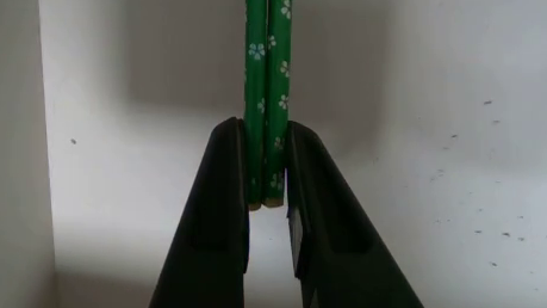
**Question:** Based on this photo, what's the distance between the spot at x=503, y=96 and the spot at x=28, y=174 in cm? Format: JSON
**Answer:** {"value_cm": 17.9}

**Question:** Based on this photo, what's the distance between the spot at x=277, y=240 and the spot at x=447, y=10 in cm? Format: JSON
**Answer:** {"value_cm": 10.3}

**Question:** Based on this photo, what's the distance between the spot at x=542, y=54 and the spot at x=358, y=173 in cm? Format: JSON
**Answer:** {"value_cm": 7.4}

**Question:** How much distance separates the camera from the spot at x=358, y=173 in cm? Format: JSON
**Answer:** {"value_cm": 16.0}

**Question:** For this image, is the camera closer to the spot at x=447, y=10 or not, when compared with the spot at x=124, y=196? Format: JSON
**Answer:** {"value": true}

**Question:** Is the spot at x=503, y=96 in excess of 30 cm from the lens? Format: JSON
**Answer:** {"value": false}

